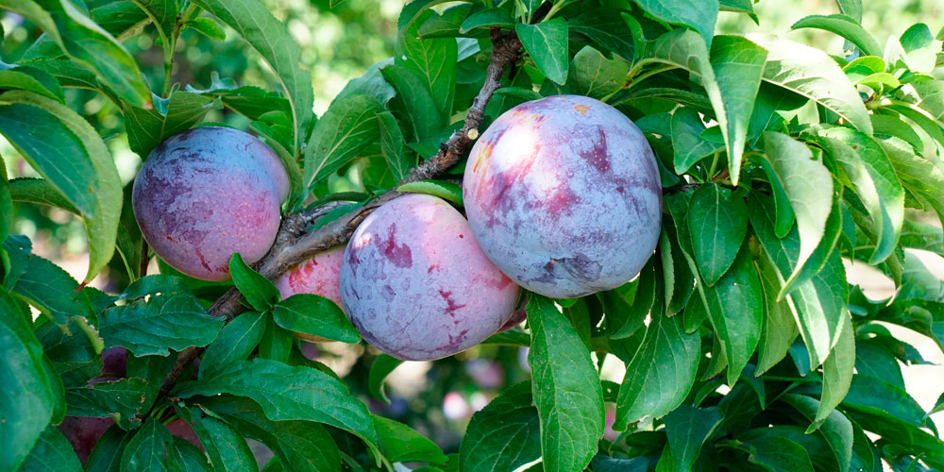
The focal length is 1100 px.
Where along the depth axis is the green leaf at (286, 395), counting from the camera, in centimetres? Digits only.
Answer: 33.1
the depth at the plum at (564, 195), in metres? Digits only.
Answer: 0.306
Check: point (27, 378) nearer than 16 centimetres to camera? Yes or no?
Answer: no
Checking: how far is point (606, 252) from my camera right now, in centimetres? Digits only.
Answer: 30.9
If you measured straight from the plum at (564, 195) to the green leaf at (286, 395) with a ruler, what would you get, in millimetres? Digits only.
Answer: 104
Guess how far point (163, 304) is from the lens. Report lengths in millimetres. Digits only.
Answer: 342
